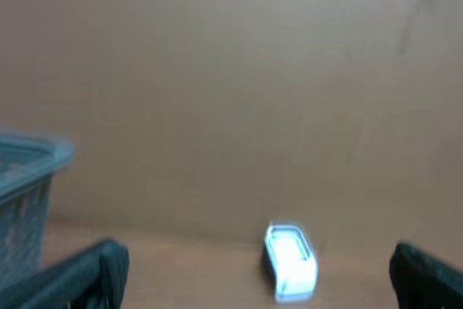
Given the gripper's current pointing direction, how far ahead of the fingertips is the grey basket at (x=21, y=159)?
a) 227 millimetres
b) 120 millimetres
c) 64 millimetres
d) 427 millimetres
a) 227 millimetres
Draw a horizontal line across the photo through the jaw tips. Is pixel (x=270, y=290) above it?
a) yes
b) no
b) no
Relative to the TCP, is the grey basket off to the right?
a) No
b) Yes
a) No
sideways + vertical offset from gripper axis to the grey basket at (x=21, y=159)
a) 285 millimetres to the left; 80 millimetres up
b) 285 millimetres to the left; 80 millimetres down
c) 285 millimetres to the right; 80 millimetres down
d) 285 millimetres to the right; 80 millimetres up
b) 285 millimetres to the left; 80 millimetres down
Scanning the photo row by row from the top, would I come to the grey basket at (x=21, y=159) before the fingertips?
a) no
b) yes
b) yes
